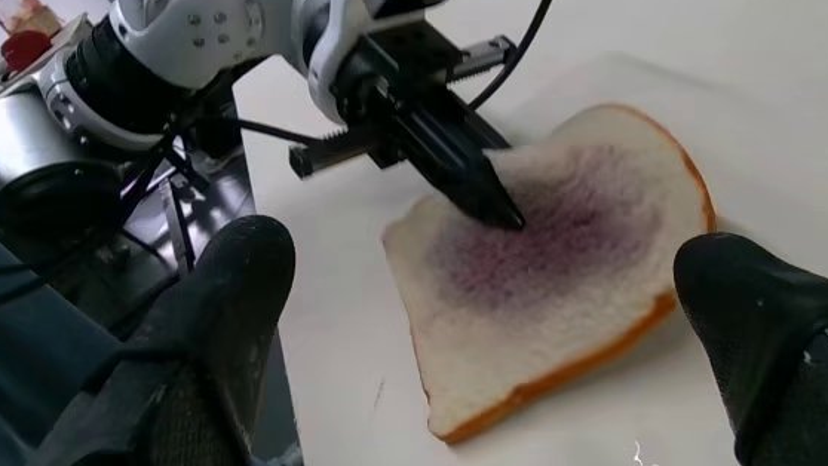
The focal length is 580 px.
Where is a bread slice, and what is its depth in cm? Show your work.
Pixel: (514, 313)
Opposite edges: (413, 333), (699, 176)
Size in pixels = sqrt((699 - 413)^2 + (333 - 176)^2) = 326 px
Physical size: about 14.2 cm
Distance from the camera = focal length * physical size / size in pixels = 580 * 14.2 / 326 = 25.3 cm
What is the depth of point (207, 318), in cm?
7.0
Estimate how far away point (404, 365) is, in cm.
27.4
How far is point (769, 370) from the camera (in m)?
0.072
